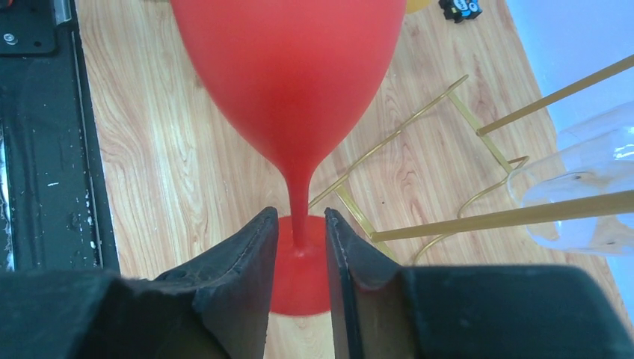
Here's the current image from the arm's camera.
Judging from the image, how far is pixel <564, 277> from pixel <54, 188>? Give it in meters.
0.396m

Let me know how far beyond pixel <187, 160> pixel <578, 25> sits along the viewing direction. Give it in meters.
0.174m

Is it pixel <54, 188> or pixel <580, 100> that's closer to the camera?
pixel <54, 188>

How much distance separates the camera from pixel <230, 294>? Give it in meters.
0.078m

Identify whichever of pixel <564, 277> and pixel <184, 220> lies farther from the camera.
pixel <184, 220>

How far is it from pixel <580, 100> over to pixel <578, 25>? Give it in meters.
0.124m

